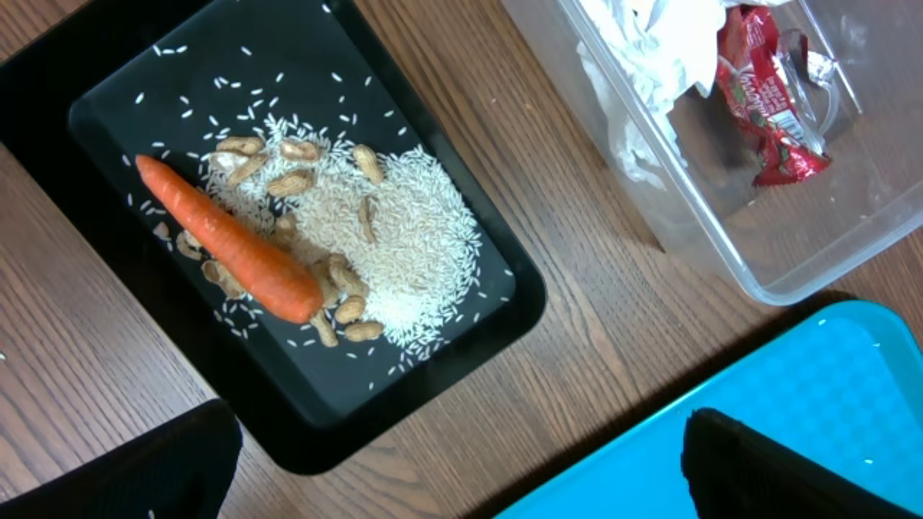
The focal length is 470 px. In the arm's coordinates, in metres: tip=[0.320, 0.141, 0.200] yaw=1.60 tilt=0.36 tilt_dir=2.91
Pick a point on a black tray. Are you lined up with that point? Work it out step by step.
Black tray: pixel (312, 427)
Going straight down, the gripper lands at: (432, 280)
Gap right in the image ~ -0.079 m
Gap up in the image ~ -0.098 m
Image right, in the arm's axes = (cos(yaw), sin(yaw)) = (cos(1.60), sin(1.60)) = (-0.029, 1.000)
Image up, in the arm's axes = (-sin(yaw), cos(yaw)) = (-1.000, -0.029)
Move = gap right * image right + gap up * image up = -0.079 * (-0.029, 1.000) + (-0.098) * (-1.000, -0.029) = (0.100, -0.076) m
Target = tip + move = (0.320, 0.141) + (0.100, -0.076) = (0.420, 0.065) m
Distance to move = sqrt(0.100**2 + (-0.076)**2) = 0.126 m
Lined up (within 0.02 m)? 0.126 >= 0.02, so no
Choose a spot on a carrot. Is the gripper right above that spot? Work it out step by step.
Carrot: pixel (280, 283)
Going straight down, the gripper lands at: (432, 280)
Gap right in the image ~ -0.086 m
Gap up in the image ~ 0.004 m
Image right, in the arm's axes = (cos(yaw), sin(yaw)) = (cos(1.60), sin(1.60)) = (-0.029, 1.000)
Image up, in the arm's axes = (-sin(yaw), cos(yaw)) = (-1.000, -0.029)
Move = gap right * image right + gap up * image up = -0.086 * (-0.029, 1.000) + 0.004 * (-1.000, -0.029) = (-0.002, -0.086) m
Target = tip + move = (0.320, 0.141) + (-0.002, -0.086) = (0.318, 0.055) m
Distance to move = sqrt((-0.002)**2 + (-0.086)**2) = 0.086 m
Lined up (within 0.02 m)? 0.086 >= 0.02, so no
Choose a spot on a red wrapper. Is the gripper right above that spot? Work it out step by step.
Red wrapper: pixel (752, 80)
Going straight down, the gripper lands at: (432, 280)
Gap right in the image ~ 0.172 m
Gap up in the image ~ 0.117 m
Image right, in the arm's axes = (cos(yaw), sin(yaw)) = (cos(1.60), sin(1.60)) = (-0.029, 1.000)
Image up, in the arm's axes = (-sin(yaw), cos(yaw)) = (-1.000, -0.029)
Move = gap right * image right + gap up * image up = 0.172 * (-0.029, 1.000) + 0.117 * (-1.000, -0.029) = (-0.122, 0.169) m
Target = tip + move = (0.320, 0.141) + (-0.122, 0.169) = (0.198, 0.310) m
Distance to move = sqrt((-0.122)**2 + 0.169**2) = 0.208 m
Lined up (within 0.02 m)? 0.208 >= 0.02, so no
